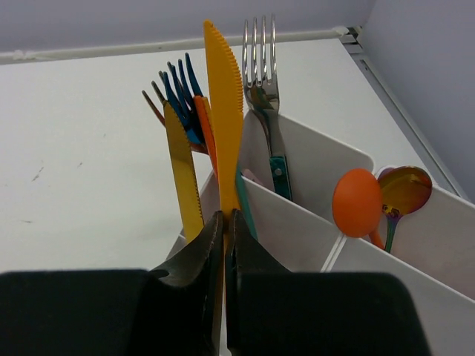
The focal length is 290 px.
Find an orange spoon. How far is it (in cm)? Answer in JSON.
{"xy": [357, 204], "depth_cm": 17.0}
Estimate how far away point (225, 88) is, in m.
0.122
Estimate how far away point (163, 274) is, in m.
0.072
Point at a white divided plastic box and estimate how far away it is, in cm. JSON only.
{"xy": [433, 257], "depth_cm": 21.8}
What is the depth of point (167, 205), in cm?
30.5
